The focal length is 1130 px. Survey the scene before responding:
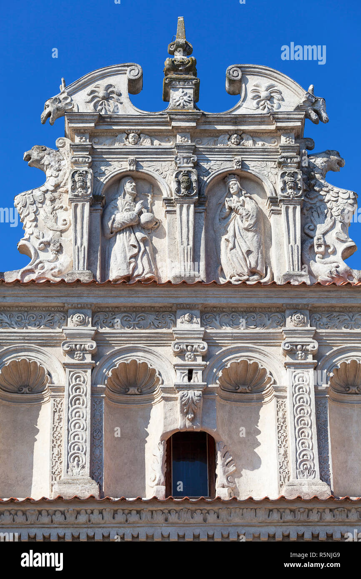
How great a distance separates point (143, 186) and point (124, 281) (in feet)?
7.11

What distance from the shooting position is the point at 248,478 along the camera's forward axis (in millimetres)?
16500

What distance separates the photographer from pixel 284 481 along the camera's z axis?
1617 cm

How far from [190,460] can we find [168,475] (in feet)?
1.30

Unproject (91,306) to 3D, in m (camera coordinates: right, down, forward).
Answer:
(-1.34, 0.26, 16.92)

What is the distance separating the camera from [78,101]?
18938 millimetres

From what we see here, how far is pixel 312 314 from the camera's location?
17.2 metres

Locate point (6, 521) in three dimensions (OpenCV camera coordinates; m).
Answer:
(-2.31, 3.08, 15.01)

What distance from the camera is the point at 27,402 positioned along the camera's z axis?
1708 centimetres

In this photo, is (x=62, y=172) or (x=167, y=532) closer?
(x=167, y=532)

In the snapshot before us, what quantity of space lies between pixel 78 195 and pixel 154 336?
276 centimetres

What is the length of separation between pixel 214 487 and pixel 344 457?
199 cm

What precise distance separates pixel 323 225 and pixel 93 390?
4.70 metres

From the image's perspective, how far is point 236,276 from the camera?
1767 centimetres

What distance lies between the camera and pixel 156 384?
55.7ft

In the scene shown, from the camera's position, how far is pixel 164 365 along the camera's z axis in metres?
16.8

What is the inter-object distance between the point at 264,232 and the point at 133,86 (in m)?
3.47

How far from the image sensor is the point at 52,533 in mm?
15039

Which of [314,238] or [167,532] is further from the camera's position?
[314,238]

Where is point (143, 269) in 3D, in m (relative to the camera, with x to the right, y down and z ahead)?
(-0.58, -0.31, 17.69)

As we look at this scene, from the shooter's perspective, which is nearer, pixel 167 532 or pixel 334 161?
pixel 167 532
